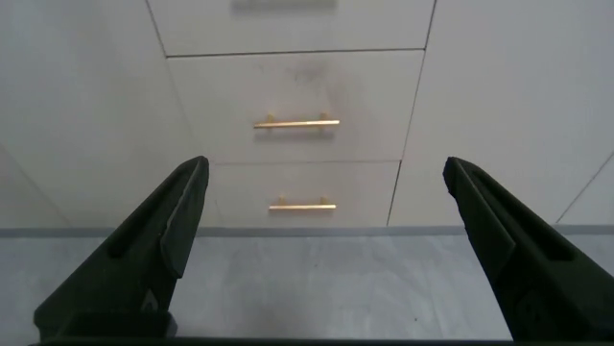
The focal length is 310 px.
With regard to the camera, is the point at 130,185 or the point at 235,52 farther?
the point at 130,185

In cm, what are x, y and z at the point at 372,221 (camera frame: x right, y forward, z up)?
(17.1, 79.0, -12.2)

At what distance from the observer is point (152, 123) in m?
0.58

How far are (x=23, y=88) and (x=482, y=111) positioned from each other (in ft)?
2.61

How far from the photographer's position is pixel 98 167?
2.224ft

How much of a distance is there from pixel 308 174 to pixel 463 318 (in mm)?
450

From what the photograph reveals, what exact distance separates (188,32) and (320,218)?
50.9 cm

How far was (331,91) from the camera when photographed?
20.55 inches

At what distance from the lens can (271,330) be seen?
66.9cm

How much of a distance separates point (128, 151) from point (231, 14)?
37.2cm

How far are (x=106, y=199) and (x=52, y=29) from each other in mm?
424

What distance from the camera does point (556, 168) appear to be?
636mm

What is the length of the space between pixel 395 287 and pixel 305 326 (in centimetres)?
21.9

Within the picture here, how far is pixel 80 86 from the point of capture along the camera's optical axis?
0.53 metres

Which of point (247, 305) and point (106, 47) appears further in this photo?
point (247, 305)

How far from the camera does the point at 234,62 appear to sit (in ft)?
1.61

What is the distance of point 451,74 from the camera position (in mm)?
493

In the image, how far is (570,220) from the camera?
2.551 ft

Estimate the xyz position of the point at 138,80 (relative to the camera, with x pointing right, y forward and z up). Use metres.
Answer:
(-0.275, 0.516, 0.153)

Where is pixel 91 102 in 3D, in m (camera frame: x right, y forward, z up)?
(-0.378, 0.552, 0.125)

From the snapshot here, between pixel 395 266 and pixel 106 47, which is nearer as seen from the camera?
pixel 106 47
